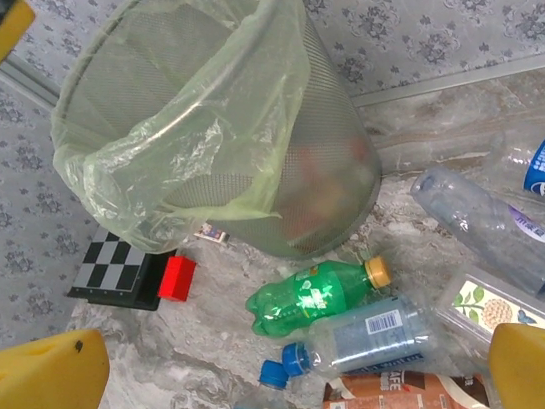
State the lateral offset of the blue cap at (x=274, y=375) with respect to the gripper tips. Answer in centimeters. Digits only. Count right as positive. Answer: -2.1
How far vertically does the blue cap at (x=274, y=375) sit from the gripper's forward line, in the gripper's own frame? Answer in centimeters. Digits only. Use signs: + is up. Answer: -26.4
Going 40 cm along the direction the fingers point: short of the blue cap at (x=274, y=375) still? (Y/N) Answer: N
Current distance from fingertips to the white bottle at (x=516, y=247)? Answer in centimeters. Digits only. Answer: 30.5
